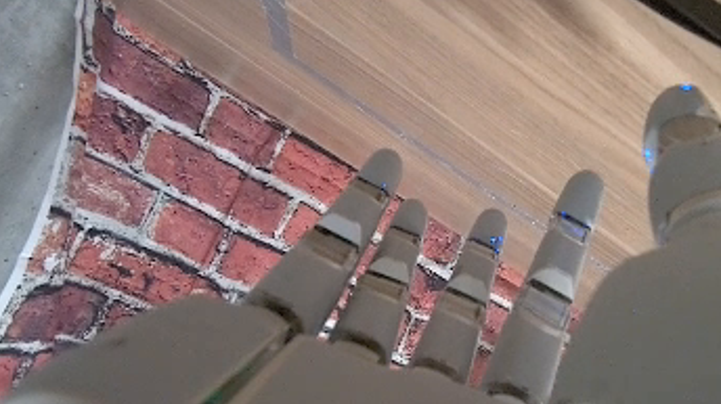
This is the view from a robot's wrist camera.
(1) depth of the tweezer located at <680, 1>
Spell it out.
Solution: five inches
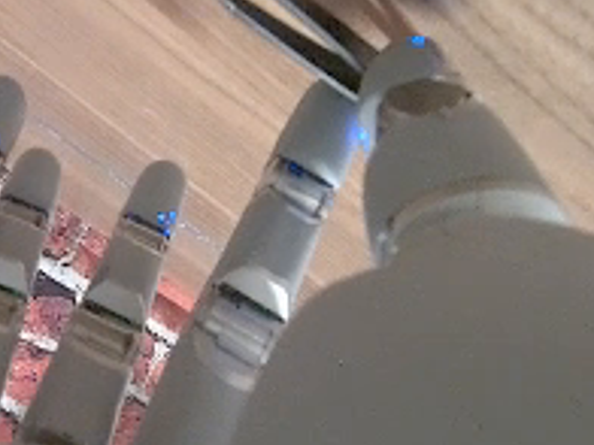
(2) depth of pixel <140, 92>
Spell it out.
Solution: ten inches
